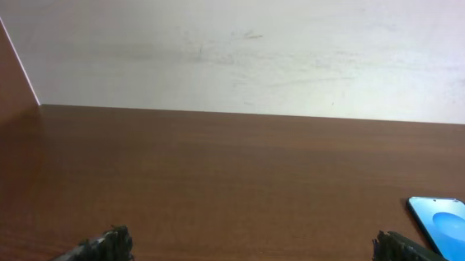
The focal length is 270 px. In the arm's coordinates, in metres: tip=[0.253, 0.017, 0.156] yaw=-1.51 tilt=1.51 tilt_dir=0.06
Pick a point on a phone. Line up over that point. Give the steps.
Phone: at (461, 240)
Going straight down, the gripper lands: below the picture
Gap right in the picture ≈ 0.237 m
Gap up in the picture ≈ 0.149 m
Picture right, in the arm's axes = (cos(yaw), sin(yaw)) = (cos(-1.51), sin(-1.51)) = (0.061, -0.998)
Picture up, in the arm's axes = (-sin(yaw), cos(yaw)) = (0.998, 0.061)
Move = gap right × picture right + gap up × picture up = 0.237 × (0.061, -0.998) + 0.149 × (0.998, 0.061) = (0.163, -0.227) m
Goal = tip + move = (0.253, 0.017) + (0.163, -0.227) = (0.416, -0.210) m
Distance to move = √(0.163² + (-0.227)²) = 0.279 m
Lined up to begin with (within 0.02 m)? 0.279 ≥ 0.02, so no
